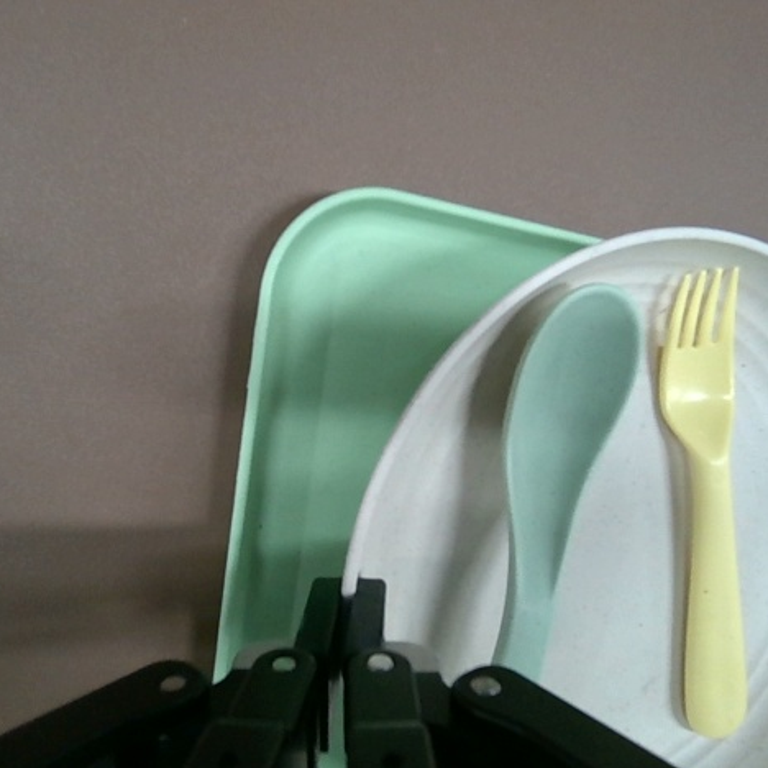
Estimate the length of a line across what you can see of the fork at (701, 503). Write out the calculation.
True size ≈ 13.9 cm
Edge pixels: (697, 271), (707, 737)
Apparent size = √((707 - 697)² + (737 - 271)²) = 466 px
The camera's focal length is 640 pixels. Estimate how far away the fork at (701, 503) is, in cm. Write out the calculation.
Distance from the camera = focal length × true size / apparent size = 640 × 13.9 / 466 = 19.1 cm
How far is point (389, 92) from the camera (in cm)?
18.5
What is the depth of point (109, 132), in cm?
16.1
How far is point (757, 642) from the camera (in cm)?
20.3
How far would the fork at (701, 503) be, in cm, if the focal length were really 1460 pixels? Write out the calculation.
Distance from the camera = focal length × true size / apparent size = 1460 × 13.9 / 466 = 43.5 cm
